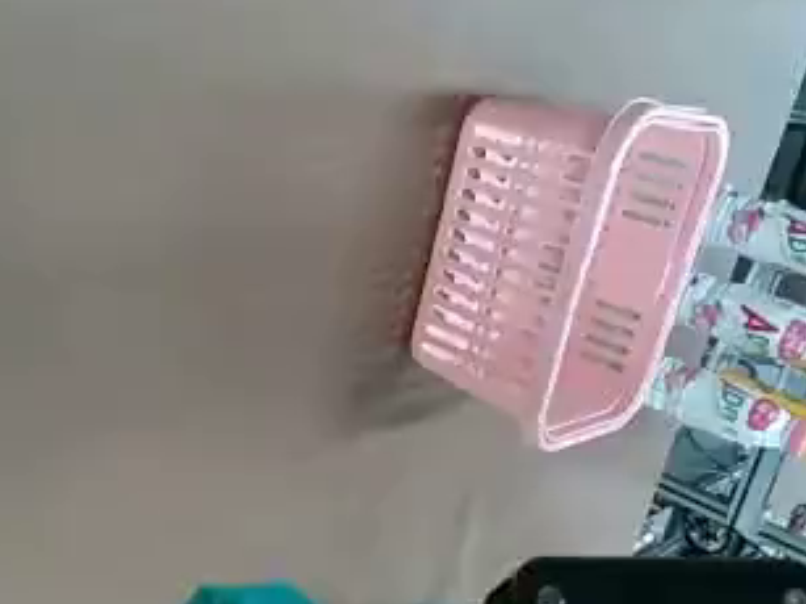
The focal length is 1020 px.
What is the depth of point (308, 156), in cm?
70.4
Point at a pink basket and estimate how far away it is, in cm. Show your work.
Position in the image: (576, 206)
Edge pixels: (525, 425), (600, 114)
Size in the image = √((600 - 525)² + (425 - 114)²) = 320 px
Actual size ≈ 23.9 cm
Depth = focal length · actual size / size in the image = 1020 · 23.9 / 320 = 76.2 cm
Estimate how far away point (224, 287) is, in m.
0.698
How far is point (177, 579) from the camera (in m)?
0.787
